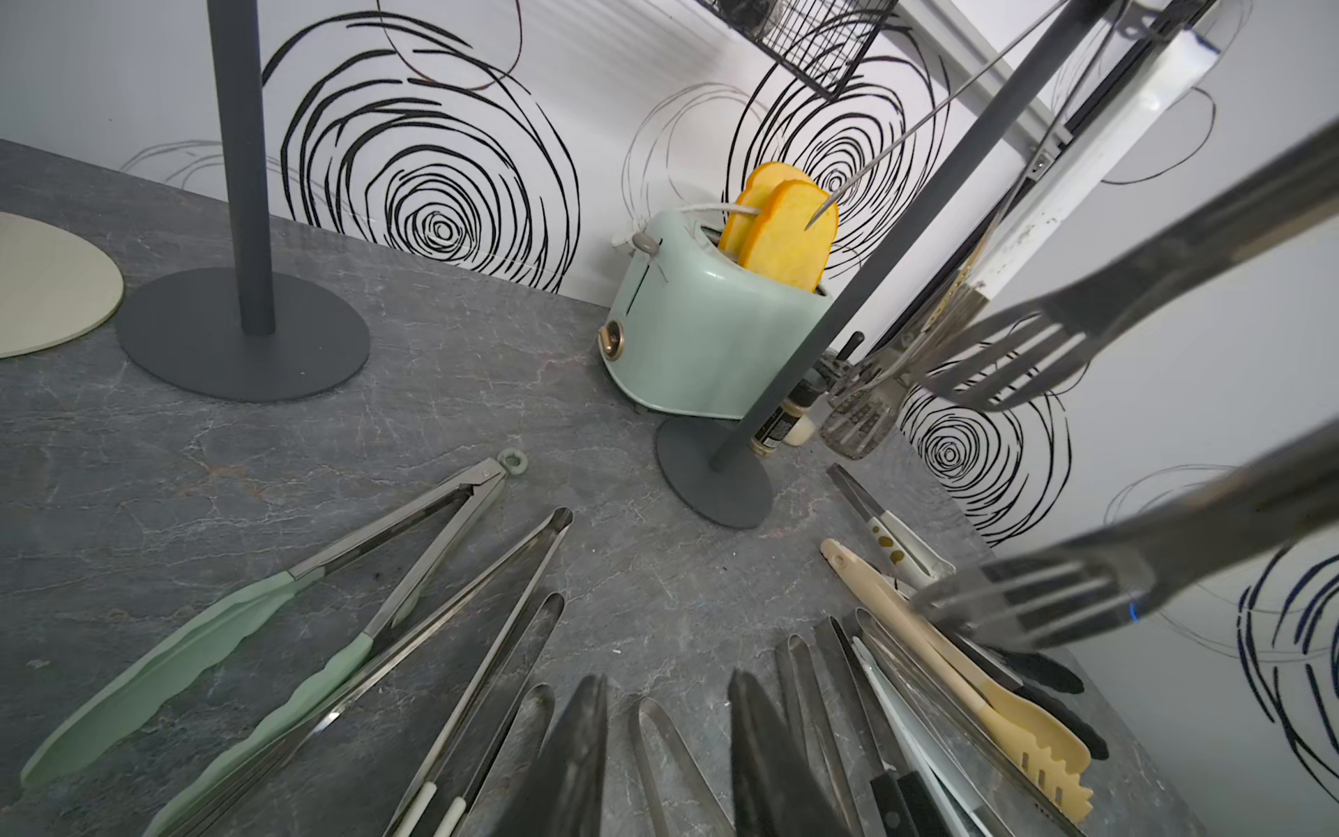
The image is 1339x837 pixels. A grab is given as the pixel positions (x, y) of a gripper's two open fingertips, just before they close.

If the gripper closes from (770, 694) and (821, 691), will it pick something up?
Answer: Yes

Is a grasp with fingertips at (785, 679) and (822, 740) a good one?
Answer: No

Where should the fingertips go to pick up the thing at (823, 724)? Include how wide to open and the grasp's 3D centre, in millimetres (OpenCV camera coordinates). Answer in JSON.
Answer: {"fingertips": [[755, 663], [842, 711]], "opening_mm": 80, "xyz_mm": [103, 189, 359]}

